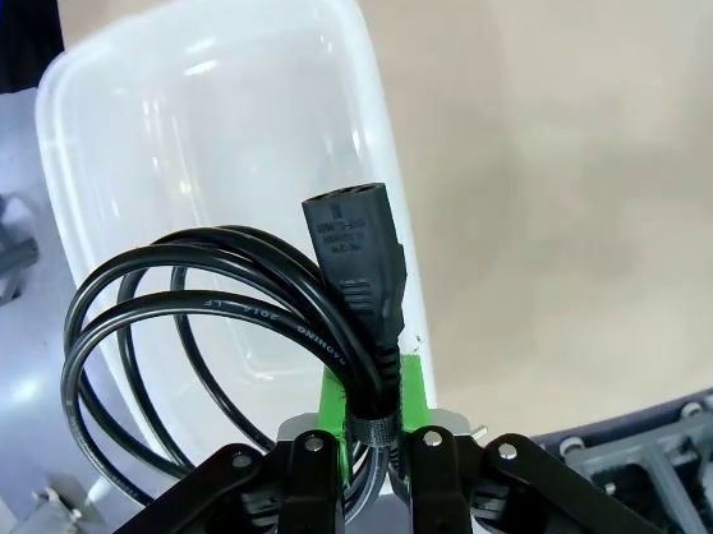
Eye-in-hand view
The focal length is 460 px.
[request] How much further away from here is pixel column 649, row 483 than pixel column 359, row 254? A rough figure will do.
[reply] 1.07 m
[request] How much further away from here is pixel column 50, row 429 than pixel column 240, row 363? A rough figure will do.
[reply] 1.38 m
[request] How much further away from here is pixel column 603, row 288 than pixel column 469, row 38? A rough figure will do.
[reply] 0.05 m
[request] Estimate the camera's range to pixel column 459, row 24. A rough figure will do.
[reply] 0.30 m
